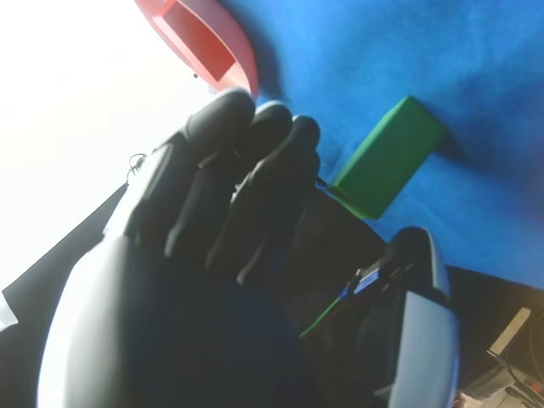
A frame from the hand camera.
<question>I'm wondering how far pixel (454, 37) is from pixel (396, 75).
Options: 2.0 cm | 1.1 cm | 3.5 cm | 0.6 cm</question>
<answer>3.5 cm</answer>
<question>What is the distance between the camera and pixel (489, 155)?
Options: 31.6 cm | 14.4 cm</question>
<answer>14.4 cm</answer>
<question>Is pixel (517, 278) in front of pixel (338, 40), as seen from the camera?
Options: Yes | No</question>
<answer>No</answer>
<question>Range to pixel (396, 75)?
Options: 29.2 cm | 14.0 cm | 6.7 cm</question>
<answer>14.0 cm</answer>
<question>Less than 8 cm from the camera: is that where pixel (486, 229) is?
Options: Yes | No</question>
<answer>No</answer>
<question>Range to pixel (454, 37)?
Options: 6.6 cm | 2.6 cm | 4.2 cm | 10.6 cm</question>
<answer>10.6 cm</answer>
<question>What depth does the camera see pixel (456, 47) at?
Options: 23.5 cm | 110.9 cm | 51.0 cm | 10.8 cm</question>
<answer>10.8 cm</answer>
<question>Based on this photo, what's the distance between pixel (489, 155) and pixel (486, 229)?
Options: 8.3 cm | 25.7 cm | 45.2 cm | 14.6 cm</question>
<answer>8.3 cm</answer>
